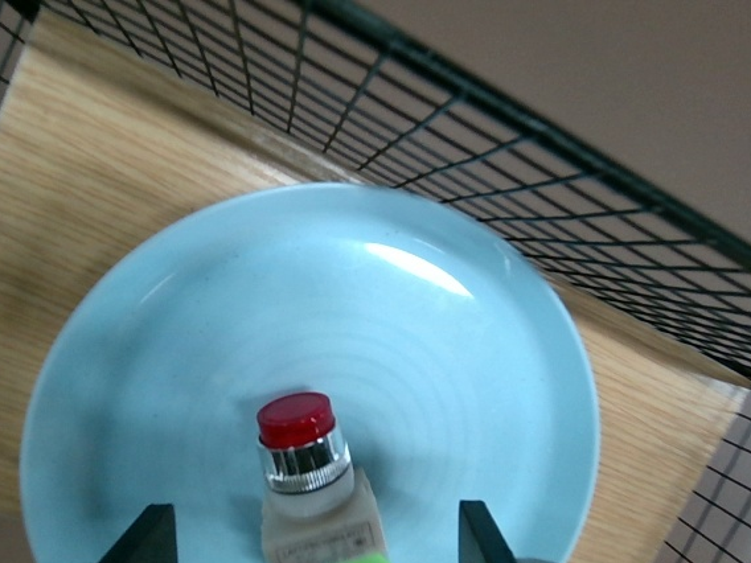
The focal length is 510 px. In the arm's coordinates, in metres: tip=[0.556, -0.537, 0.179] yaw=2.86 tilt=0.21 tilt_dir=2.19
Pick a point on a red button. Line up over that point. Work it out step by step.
Red button: pixel (310, 501)
Going straight down, the gripper lands at: (319, 516)
Error right in the image ≈ -0.003 m
Error up in the image ≈ 0.010 m
Image right, in the arm's axes = (cos(yaw), sin(yaw)) = (cos(2.86), sin(2.86)) = (-0.961, 0.278)
Image up, in the arm's axes = (-sin(yaw), cos(yaw)) = (-0.278, -0.961)
Move = error right × image right + error up × image up = -0.003 × (-0.961, 0.278) + 0.010 × (-0.278, -0.961) = (0.000, -0.010) m
New position = tip + move = (0.556, -0.537) + (0.000, -0.010) = (0.556, -0.547) m
Distance to move = √(0.000² + (-0.010)²) = 0.010 m
Already lined up (within 0.02 m)? 0.010 < 0.02, so yes
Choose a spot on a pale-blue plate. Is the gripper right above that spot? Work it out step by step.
Pale-blue plate: pixel (442, 345)
Going straight down, the gripper lands at: (319, 516)
Error right in the image ≈ 0.047 m
Error up in the image ≈ 0.050 m
Image right, in the arm's axes = (cos(yaw), sin(yaw)) = (cos(2.86), sin(2.86)) = (-0.961, 0.278)
Image up, in the arm's axes = (-sin(yaw), cos(yaw)) = (-0.278, -0.961)
Move = error right × image right + error up × image up = 0.047 × (-0.961, 0.278) + 0.050 × (-0.278, -0.961) = (-0.059, -0.035) m
New position = tip + move = (0.556, -0.537) + (-0.059, -0.035) = (0.497, -0.572) m
Distance to move = √((-0.059)² + (-0.035)²) = 0.069 m
Lined up (within 0.02 m)? 0.069 ≥ 0.02, so no
